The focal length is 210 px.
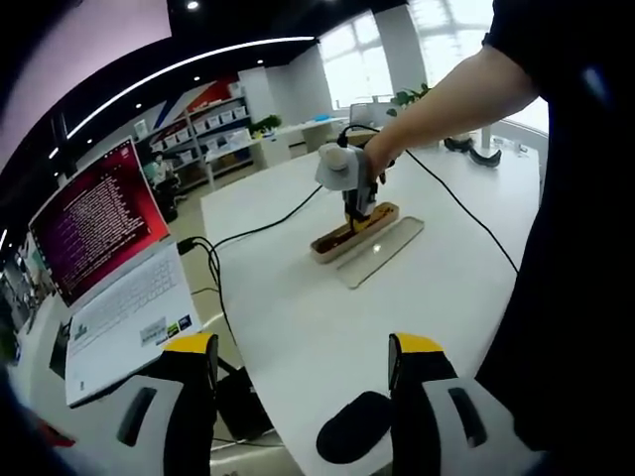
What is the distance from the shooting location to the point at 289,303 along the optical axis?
0.345 m

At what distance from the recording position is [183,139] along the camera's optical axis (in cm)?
404.3

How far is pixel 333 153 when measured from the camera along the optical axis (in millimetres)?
276

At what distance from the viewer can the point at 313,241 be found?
1.417ft

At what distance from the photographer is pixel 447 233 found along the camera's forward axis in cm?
38.9

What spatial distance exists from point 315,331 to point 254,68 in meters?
5.870

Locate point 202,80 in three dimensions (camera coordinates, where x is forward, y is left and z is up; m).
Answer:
(3.642, 2.657, 3.998)

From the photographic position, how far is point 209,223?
69.2 centimetres

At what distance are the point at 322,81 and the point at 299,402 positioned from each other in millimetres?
4874

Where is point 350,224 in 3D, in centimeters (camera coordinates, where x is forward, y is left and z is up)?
(43.5, -8.9, 3.1)

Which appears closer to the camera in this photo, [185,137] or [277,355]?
[277,355]

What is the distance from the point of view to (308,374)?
0.782 ft

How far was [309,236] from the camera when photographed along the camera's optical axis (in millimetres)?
493

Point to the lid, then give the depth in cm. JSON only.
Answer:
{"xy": [380, 252], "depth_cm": 39.5}

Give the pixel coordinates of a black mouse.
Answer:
(348,444)

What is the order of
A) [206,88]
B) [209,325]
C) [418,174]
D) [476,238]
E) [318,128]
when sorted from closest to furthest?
[476,238]
[418,174]
[209,325]
[318,128]
[206,88]

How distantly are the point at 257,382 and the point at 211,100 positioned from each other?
5.758 m

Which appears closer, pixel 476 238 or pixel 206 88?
pixel 476 238

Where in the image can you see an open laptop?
(110, 263)

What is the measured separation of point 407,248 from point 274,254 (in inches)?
11.26

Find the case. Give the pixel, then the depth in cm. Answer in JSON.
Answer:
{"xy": [353, 233], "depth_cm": 43.1}
